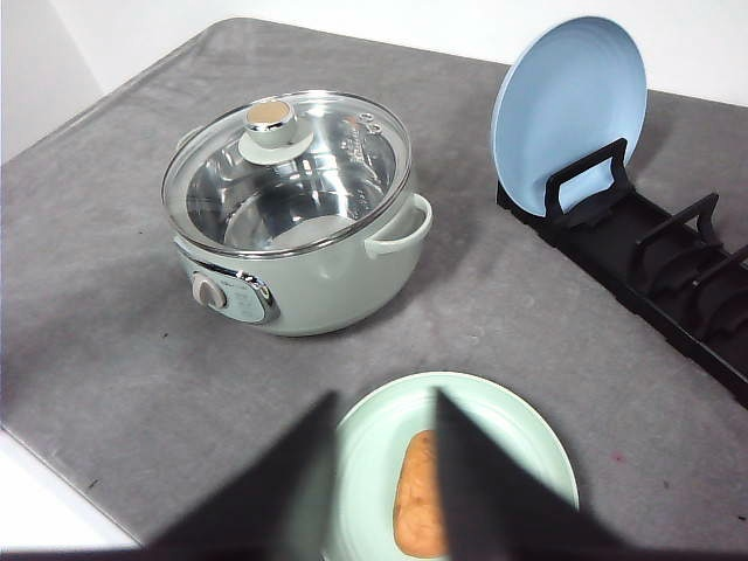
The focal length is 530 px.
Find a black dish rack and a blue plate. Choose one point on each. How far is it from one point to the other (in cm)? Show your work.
Black dish rack: pixel (671, 271), depth ≈ 52.0 cm
Blue plate: pixel (573, 96), depth ≈ 56.2 cm
Gap in the image plane ≈ 20.3 cm
Depth gap = 56.2 − 52.0 = 4.2 cm
Total distance = √(gap in the image plane² + depth gap²) = √(20.3² + 4.2²) = 20.7 cm
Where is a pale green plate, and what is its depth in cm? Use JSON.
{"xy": [378, 429], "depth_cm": 45.7}
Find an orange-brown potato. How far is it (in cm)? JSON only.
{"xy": [418, 520], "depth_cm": 37.2}
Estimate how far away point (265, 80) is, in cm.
88.3
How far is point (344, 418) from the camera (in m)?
0.453
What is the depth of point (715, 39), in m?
0.662
